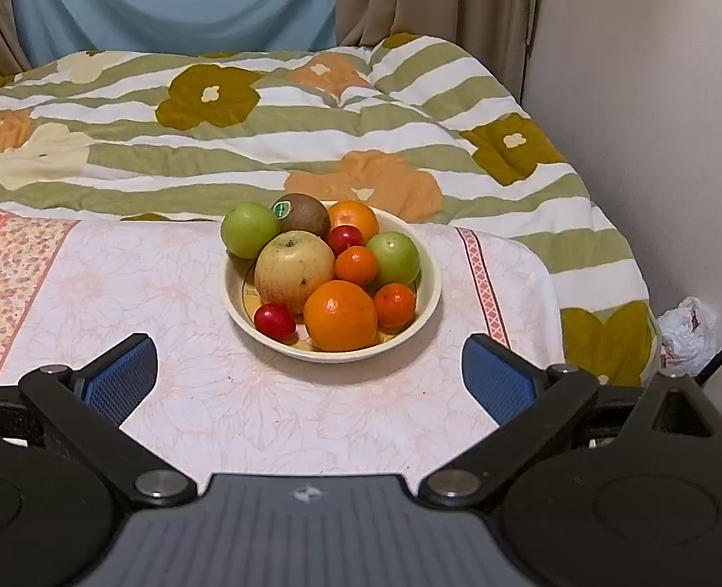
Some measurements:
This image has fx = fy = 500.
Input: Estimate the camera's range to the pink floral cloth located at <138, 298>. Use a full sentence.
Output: The estimated depth of the pink floral cloth located at <138, 298> from the camera is 0.450 metres.
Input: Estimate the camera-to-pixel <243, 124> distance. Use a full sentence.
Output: From the lens, pixel <243, 124> is about 0.974 metres away.
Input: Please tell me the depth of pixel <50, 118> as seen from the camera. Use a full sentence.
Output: Seen from the camera, pixel <50, 118> lies at a depth of 0.989 metres.
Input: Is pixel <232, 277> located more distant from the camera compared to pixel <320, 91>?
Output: no
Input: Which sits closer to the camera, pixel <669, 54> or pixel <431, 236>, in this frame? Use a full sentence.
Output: In this photo, of pixel <669, 54> and pixel <431, 236>, the one closer to the camera is pixel <431, 236>.
